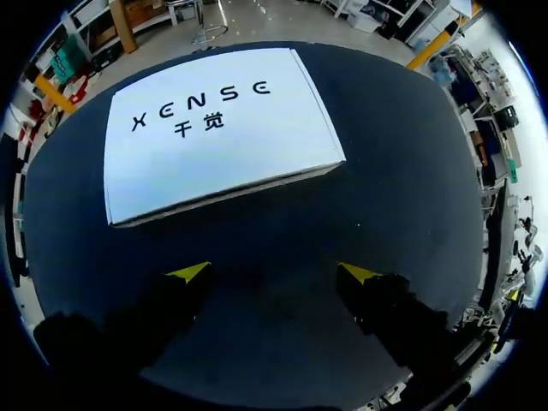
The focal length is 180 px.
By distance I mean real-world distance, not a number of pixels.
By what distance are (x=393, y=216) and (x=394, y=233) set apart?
20 mm

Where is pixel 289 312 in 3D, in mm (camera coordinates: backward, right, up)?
(-149, 14, -107)

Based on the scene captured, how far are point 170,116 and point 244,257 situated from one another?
12.7 cm

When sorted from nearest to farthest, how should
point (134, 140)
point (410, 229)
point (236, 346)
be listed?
1. point (134, 140)
2. point (236, 346)
3. point (410, 229)

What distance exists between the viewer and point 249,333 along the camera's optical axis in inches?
5.53

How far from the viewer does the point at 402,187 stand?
0.615ft

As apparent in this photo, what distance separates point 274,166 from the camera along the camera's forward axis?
105mm

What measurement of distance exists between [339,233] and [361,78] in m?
0.230

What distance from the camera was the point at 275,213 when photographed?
15.9 cm

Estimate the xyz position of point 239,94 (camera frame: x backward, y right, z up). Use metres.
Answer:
(-0.113, -0.026, 0.077)

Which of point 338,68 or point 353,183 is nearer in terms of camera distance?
point 353,183

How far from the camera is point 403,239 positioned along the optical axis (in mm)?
180

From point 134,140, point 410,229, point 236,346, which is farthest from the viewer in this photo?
point 410,229

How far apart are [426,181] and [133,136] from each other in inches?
13.54

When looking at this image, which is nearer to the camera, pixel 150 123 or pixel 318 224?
pixel 150 123

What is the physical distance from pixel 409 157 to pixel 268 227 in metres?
0.215

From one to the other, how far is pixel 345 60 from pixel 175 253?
13.42 inches

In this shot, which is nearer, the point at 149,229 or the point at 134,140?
the point at 134,140

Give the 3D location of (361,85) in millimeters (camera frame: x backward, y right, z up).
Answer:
(-200, 125, 168)

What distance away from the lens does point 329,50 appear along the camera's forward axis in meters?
0.203

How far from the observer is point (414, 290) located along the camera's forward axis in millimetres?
176

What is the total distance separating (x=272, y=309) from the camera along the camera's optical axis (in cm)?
14.7

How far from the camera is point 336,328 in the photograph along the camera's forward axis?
0.154 metres
